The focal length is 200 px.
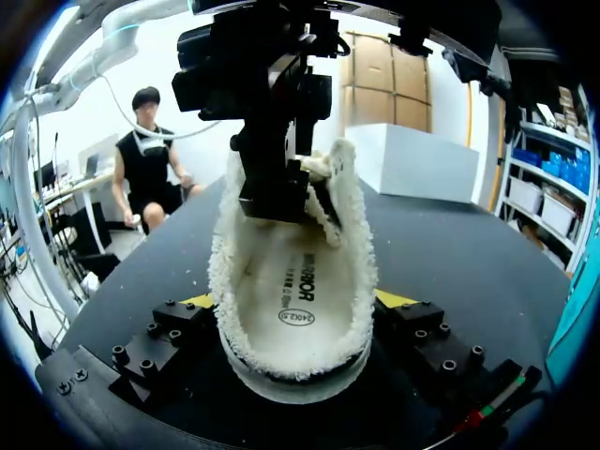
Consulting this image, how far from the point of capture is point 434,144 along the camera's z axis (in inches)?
12.78

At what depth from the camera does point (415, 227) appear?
0.789 feet

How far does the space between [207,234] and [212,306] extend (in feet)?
0.476

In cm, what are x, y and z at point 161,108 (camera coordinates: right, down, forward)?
(-130.6, -108.0, 130.6)

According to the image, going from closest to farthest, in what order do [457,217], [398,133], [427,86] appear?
[457,217]
[398,133]
[427,86]

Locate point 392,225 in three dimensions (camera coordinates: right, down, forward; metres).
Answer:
(0.123, 0.004, 0.245)

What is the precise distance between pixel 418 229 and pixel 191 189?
1247 mm

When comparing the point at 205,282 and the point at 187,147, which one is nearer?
the point at 205,282

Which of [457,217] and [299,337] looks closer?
[299,337]

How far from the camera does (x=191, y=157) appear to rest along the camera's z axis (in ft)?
5.003

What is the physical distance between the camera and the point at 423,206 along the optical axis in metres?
0.322

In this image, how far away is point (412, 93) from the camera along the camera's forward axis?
46.76 inches

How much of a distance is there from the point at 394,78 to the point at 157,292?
5.935 ft

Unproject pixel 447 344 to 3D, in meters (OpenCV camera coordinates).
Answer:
(0.053, 0.044, 0.046)

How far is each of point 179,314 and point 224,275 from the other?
1.08 inches

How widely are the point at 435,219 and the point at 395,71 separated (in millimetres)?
1584

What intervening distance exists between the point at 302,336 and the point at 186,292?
101 millimetres

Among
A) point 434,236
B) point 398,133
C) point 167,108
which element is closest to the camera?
point 434,236

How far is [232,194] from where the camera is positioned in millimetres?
103

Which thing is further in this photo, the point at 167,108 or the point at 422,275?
the point at 167,108

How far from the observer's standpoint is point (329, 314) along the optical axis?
0.091 meters

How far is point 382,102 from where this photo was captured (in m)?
1.236

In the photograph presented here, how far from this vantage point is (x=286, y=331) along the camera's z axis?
0.254 ft
